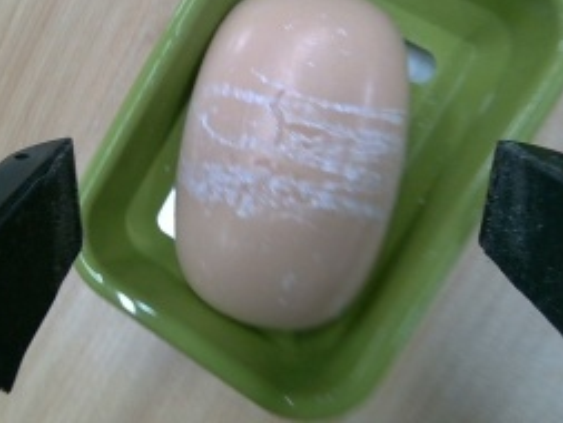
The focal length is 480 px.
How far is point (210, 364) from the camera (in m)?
0.12
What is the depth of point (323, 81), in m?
0.12
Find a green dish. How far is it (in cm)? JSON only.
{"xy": [539, 12], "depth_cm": 11.3}
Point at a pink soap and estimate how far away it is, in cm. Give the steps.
Location: (294, 150)
Endpoints: (182, 141), (401, 172)
Size in the image = sqrt((401 - 182)^2 + (172 - 141)^2) = 221 px
Physical size ≈ 5.5 cm
Distance = focal length * physical size / size in the image = 480 * 5.5 / 221 = 11.9 cm
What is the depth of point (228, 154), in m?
0.12
